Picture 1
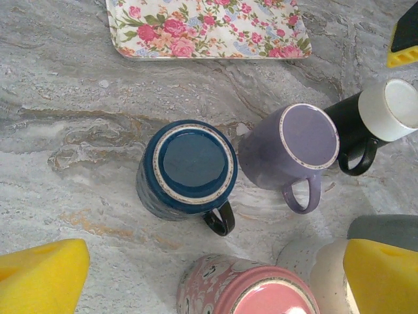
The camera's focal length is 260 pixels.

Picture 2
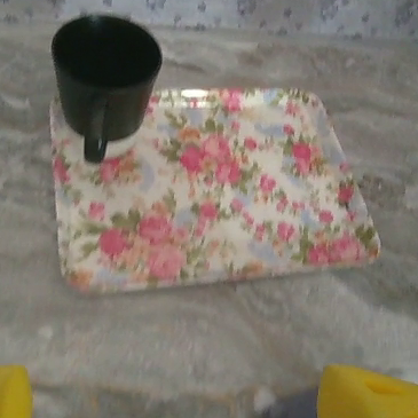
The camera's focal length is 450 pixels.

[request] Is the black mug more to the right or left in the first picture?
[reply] right
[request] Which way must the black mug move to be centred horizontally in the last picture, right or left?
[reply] right
